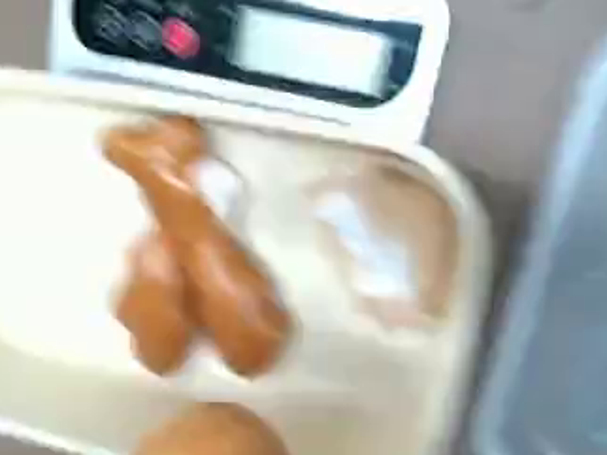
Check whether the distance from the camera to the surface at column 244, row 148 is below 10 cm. nope
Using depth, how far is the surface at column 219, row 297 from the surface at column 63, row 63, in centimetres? 11.7 cm
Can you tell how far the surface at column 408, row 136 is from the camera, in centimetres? 26.9 cm
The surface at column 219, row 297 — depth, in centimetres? 25.3 cm
